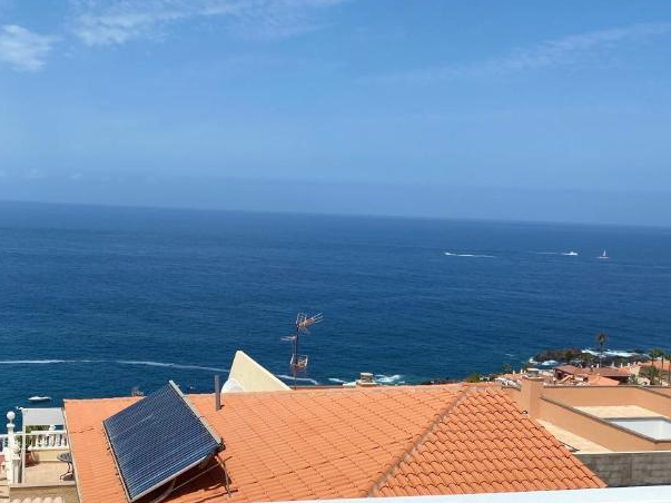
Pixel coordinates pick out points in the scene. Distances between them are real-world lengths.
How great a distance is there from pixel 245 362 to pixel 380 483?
1390cm

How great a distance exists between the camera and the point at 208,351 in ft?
242

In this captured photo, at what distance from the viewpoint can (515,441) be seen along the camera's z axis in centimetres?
1028

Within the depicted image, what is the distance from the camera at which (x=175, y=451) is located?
1072cm

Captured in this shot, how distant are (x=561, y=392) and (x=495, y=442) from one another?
13.8 m

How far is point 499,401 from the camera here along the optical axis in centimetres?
1095

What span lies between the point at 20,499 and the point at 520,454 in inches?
402

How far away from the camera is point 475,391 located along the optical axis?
11.2 meters

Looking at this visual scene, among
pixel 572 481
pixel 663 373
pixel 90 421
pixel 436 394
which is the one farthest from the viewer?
pixel 663 373

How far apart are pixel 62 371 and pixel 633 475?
52.9 m

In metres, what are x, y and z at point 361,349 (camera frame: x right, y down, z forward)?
(2.35, 9.39, 78.70)

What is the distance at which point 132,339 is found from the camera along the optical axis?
74881 mm

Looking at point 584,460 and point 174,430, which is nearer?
point 174,430

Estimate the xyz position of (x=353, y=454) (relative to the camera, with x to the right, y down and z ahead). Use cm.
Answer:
(21, 246, 998)

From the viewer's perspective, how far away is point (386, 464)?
919 centimetres

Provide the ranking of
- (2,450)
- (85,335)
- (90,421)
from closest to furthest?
1. (90,421)
2. (2,450)
3. (85,335)

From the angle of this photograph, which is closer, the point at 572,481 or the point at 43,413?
the point at 572,481

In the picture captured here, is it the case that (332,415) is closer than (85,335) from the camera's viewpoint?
Yes

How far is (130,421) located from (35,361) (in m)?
55.1

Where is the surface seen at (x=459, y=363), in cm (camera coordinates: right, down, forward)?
(1095, 1012, 7547)

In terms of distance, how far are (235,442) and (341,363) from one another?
61789 mm

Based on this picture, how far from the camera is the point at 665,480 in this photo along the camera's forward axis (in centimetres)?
1644

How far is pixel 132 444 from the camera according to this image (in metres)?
12.1
